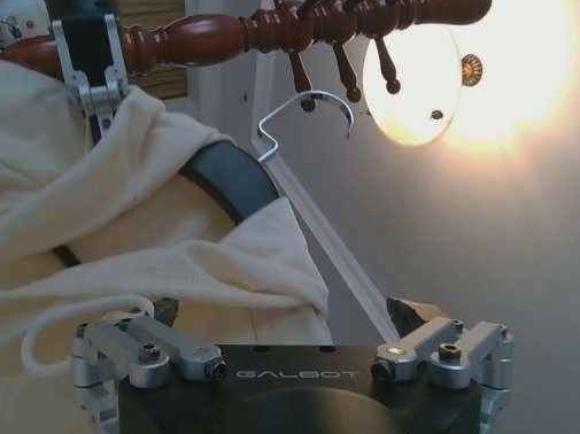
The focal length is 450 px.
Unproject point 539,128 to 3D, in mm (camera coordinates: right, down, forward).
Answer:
(967, -348, 1795)

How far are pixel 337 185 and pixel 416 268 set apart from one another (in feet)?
2.94

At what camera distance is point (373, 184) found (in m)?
2.90

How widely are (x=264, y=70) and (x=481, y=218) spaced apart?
2.35 metres

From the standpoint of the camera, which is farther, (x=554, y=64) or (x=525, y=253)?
(x=525, y=253)

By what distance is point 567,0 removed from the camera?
1.58 m

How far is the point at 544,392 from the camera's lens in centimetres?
210.3

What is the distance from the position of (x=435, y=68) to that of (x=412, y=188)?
0.91 meters

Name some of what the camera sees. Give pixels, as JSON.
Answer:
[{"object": "clothes hanger", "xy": [225, 177]}, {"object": "cream clothes", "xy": [2, 211]}]

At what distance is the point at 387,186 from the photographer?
275.9cm

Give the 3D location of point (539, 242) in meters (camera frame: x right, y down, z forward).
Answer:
(1.030, 0.106, 1.928)

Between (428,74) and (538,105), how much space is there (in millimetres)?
429

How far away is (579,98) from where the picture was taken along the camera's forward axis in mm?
1634

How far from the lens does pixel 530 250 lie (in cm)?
197.8

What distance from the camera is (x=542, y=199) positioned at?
6.118 feet

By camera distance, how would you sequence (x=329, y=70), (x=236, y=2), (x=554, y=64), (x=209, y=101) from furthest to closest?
(x=209, y=101), (x=236, y=2), (x=329, y=70), (x=554, y=64)

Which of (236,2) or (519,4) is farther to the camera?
(236,2)

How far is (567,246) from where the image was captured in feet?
5.96
